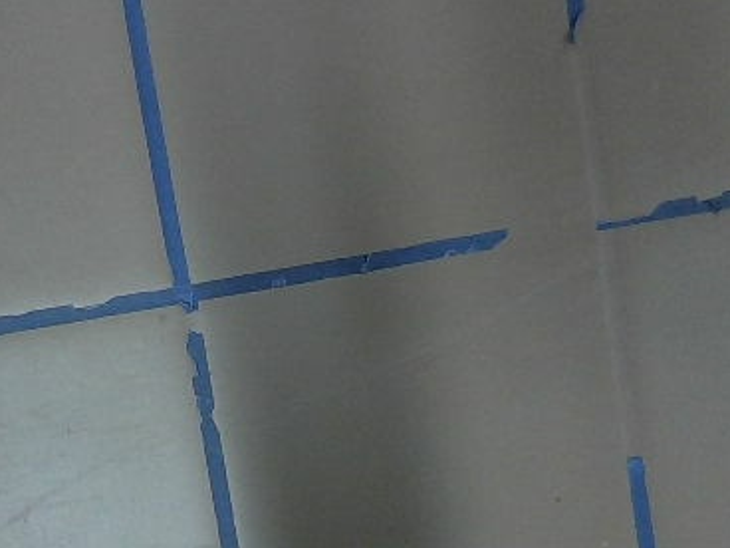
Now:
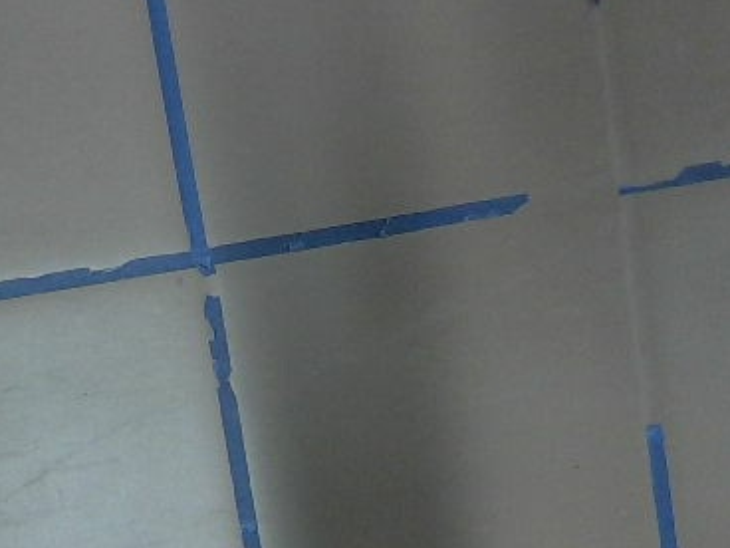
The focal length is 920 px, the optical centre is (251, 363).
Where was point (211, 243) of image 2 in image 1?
[194, 279]
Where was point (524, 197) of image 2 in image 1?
[504, 232]
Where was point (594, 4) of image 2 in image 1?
[569, 44]
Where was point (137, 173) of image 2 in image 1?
[120, 211]
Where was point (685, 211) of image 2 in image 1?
[661, 246]
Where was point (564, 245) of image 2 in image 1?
[543, 279]
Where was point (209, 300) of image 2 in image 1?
[192, 336]
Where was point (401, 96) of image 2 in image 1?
[381, 134]
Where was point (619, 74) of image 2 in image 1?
[595, 112]
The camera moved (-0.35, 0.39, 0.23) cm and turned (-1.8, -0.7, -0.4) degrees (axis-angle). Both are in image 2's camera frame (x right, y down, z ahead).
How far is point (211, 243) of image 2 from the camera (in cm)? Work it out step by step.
Match in image 1: (194, 279)
Lens distortion: small
With the camera's turn undone = (194, 279) rotated by (1.8, 0.7, 0.4) degrees = (206, 249)
Disparity in y = 249 - 243 = 6 px, too small to triangulate
Estimated depth: about 51.7 cm
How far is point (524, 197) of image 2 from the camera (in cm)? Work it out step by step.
Match in image 1: (504, 232)
Lens distortion: small
With the camera's turn undone = (504, 232) rotated by (1.8, 0.7, 0.4) degrees = (518, 204)
Disparity in y = 204 - 197 = 7 px, too small to triangulate
Estimated depth: about 51.9 cm
